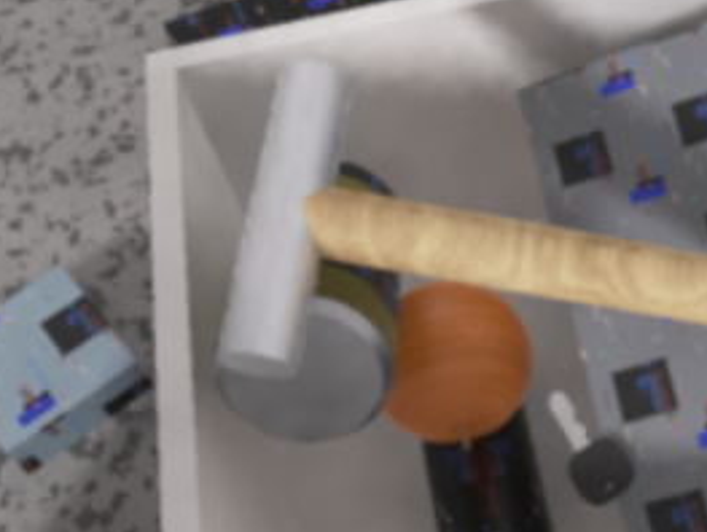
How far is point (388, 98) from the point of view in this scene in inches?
21.93

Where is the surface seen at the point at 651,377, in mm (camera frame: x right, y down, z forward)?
(117, 44, 440)

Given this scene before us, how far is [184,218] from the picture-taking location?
0.479 metres

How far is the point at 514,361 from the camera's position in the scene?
1.567 ft

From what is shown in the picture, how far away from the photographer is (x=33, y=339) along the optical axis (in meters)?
0.637

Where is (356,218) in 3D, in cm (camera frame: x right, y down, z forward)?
(0.1, -1.6, 39.5)

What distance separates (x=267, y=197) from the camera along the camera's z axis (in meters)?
0.397

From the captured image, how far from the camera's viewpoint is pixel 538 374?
59.1cm

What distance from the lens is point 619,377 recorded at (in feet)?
1.463

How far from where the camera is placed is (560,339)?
0.600 meters

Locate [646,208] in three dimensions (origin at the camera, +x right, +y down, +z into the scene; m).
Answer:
(0.121, -0.024, 0.465)

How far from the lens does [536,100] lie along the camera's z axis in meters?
0.504
